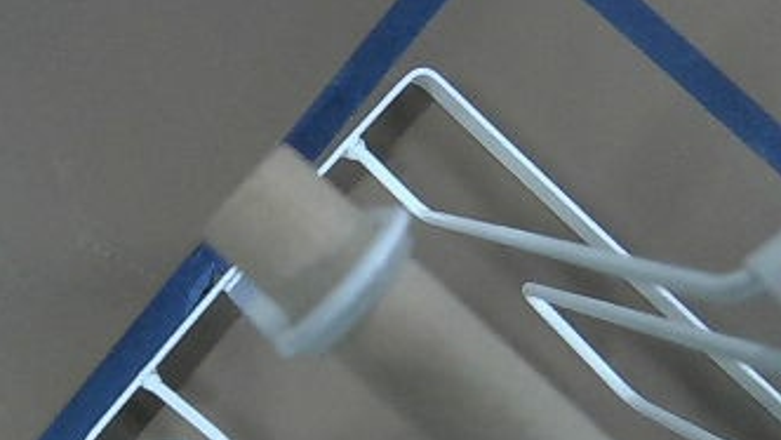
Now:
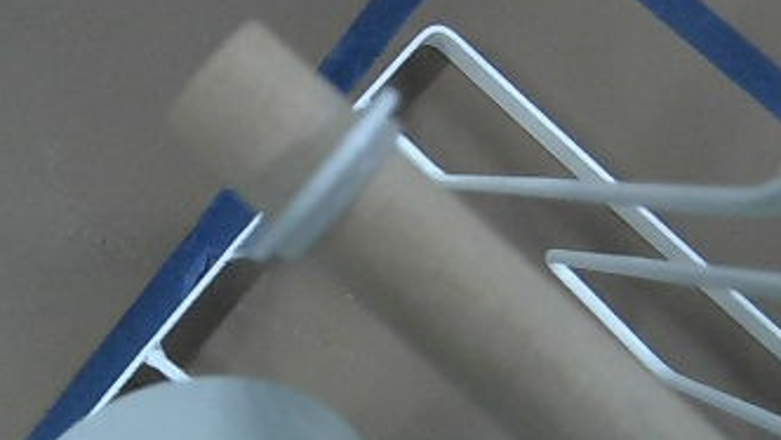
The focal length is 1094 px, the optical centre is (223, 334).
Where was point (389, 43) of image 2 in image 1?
[381, 80]
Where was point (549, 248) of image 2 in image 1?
[528, 281]
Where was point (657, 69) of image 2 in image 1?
[642, 104]
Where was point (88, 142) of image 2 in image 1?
[96, 161]
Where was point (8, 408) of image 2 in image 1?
[15, 415]
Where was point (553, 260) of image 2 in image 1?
[531, 293]
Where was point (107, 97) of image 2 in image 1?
[115, 119]
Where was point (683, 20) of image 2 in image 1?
[668, 57]
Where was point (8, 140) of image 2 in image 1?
[19, 157]
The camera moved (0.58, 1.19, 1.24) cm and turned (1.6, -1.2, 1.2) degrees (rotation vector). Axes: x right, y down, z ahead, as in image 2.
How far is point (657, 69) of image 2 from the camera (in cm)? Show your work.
Match in image 1: (642, 104)
Lens distortion: small
Corrected for the turn = (642, 104) rotated by (-1.6, 1.2, -1.2) degrees = (661, 125)
Disparity in y = 125 − 69 = 56 px
Pixels from centre = 125 − 334 = -209 px
Depth = (focal length × move down − pixels from centre × move ahead) / disparity = (1094 × 1.19 − (-209) × 1.24) / 56 = (1301.86 − (-259.16)) / 56 = 1561.02 / 56 = 27.9 cm
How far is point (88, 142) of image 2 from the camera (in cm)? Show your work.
Match in image 1: (96, 161)
Lens distortion: small
Corrected for the turn = (96, 161) rotated by (-1.6, 1.2, -1.2) degrees = (116, 195)
Disparity in y = 195 − 142 = 53 px
Pixels from centre = 195 − 334 = -139 px
Depth = (focal length × move down − pixels from centre × move ahead) / disparity = (1094 × 1.19 − (-139) × 1.24) / 53 = (1301.86 − (-172.36)) / 53 = 1474.22 / 53 = 27.8 cm
